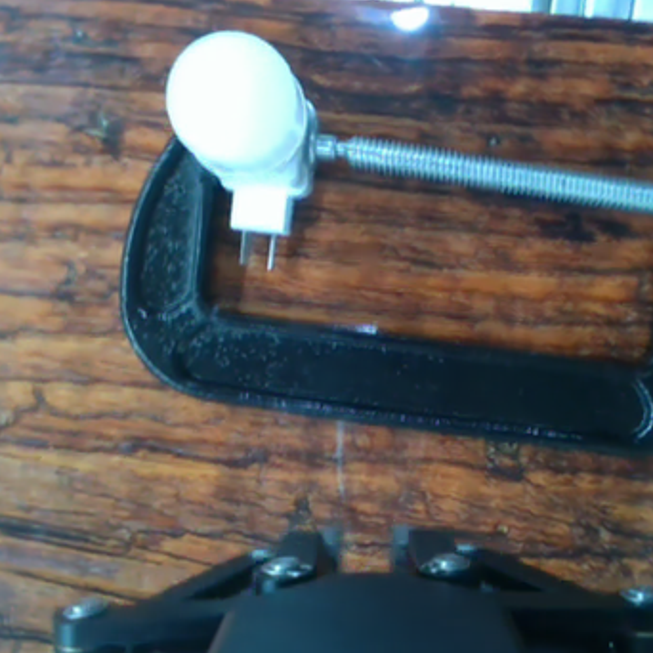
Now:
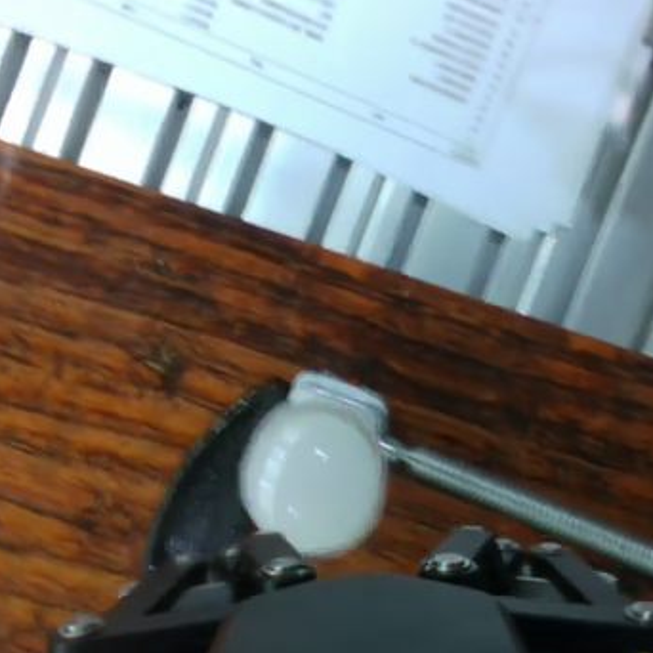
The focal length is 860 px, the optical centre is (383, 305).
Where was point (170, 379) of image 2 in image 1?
[114, 141]
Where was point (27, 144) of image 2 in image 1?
out of view
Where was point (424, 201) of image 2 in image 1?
out of view
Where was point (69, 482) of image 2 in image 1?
[40, 259]
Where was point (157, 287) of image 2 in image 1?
[81, 58]
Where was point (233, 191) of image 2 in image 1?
out of view
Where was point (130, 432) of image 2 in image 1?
[87, 199]
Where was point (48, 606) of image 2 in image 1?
[45, 382]
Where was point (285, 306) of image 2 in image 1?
hidden
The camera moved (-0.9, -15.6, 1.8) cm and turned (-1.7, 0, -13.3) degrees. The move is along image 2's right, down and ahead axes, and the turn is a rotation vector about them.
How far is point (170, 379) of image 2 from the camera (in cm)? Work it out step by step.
Match in image 1: (114, 141)
Lens distortion: small
Corrected for the turn = (114, 141) rotated by (1.7, 0, 13.3) degrees = (160, 57)
Disparity in y = 57 - 379 = -322 px
Pixels from centre = 57 - 305 = -248 px
Depth = (focal length * move down - pixels from centre * move ahead) / disparity = (860 * (-15.6) - (-248) * 1.8) / (-322) = (-13416 - (-446.4)) / (-322) = -12969.6 / (-322) = 40.3 cm
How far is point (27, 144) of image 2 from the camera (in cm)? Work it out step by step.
Match in image 1: out of view, so can't triangulate
Estimated depth ~ 40.1 cm
